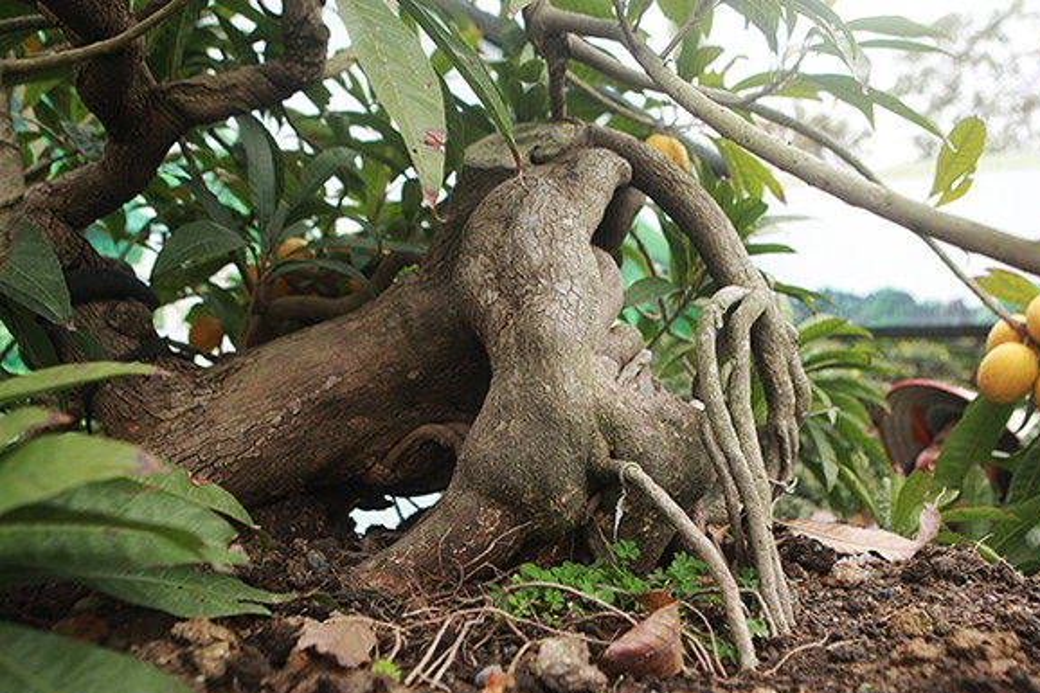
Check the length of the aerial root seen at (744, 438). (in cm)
Around 17.0 centimeters.
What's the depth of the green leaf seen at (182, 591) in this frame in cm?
Around 39.1 centimeters.
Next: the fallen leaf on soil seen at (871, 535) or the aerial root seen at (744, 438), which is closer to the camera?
The aerial root.
